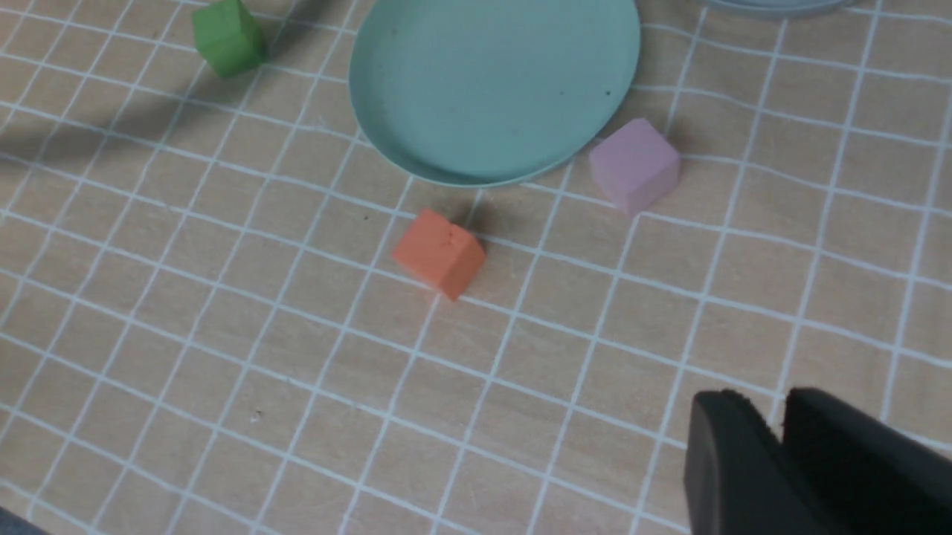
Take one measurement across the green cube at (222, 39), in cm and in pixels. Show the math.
Actual span ≈ 4.6 cm
Opposite edges: (197, 50), (258, 25)
Apparent span = √((258 - 197)² + (50 - 25)²) = 66 px
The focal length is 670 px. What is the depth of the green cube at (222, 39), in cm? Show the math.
Distance = focal length · actual span / apparent span = 670 · 4.6 / 66 = 46.7 cm
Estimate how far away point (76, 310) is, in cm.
45.4
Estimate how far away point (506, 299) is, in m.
0.392
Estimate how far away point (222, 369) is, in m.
0.417
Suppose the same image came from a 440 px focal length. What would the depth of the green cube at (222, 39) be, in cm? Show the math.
Distance = focal length · actual span / apparent span = 440 · 4.6 / 66 = 30.7 cm
